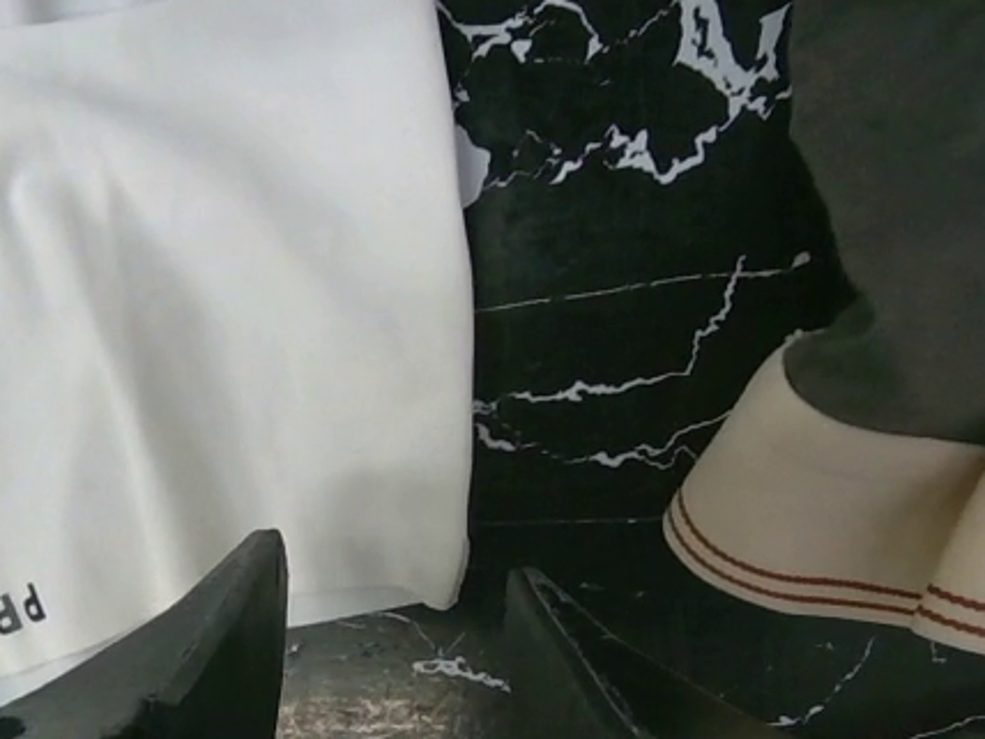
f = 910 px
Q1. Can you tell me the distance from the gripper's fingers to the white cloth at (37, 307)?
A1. 8.3 centimeters

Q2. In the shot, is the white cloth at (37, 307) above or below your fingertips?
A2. above

